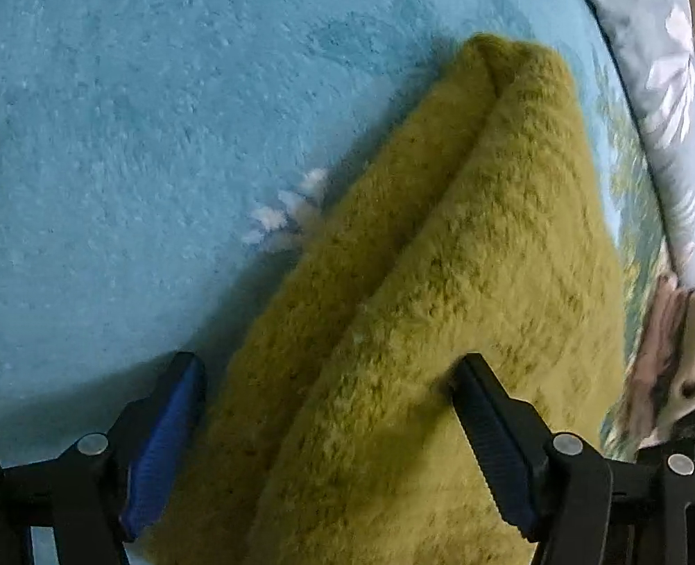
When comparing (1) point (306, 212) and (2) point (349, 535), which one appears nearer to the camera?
(2) point (349, 535)

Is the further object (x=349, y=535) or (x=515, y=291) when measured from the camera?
(x=515, y=291)

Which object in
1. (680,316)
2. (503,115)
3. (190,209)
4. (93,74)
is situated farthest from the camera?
(680,316)

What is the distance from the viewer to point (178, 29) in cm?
9.1

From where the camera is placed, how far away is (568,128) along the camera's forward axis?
128 mm

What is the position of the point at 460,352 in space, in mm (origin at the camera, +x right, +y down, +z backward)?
(30, 19, -110)

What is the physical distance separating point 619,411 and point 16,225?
707mm

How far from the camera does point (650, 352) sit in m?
0.53

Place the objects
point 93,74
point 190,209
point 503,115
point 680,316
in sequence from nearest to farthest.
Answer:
point 93,74 < point 190,209 < point 503,115 < point 680,316

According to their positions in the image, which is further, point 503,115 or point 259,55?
point 503,115

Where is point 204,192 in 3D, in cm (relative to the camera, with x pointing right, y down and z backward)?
(-3.8, -2.3, -10.6)

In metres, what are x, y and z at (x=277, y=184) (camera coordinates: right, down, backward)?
(-0.020, -0.028, -0.120)

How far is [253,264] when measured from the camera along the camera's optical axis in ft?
0.39

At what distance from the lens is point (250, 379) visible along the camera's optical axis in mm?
111

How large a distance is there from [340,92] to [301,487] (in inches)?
4.56

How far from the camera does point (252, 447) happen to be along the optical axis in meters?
0.11

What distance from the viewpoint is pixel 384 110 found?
0.463 ft

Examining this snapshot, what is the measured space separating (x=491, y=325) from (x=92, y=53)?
12.8 centimetres

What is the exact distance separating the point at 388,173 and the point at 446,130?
0.03m

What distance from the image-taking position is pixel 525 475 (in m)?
0.07

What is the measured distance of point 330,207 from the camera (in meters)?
0.13

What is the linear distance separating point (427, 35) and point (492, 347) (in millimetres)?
122

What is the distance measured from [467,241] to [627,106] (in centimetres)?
40.3
